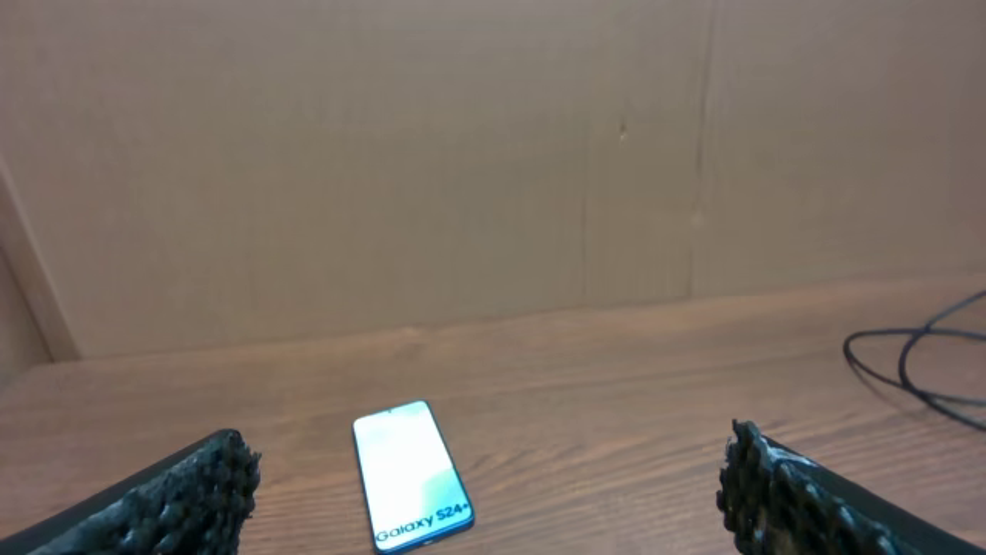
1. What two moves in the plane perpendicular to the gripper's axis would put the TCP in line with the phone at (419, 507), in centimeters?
The gripper should go 5.7 centimeters to the left and 25.3 centimeters down.
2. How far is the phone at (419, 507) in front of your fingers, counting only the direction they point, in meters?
Approx. 0.194 meters.
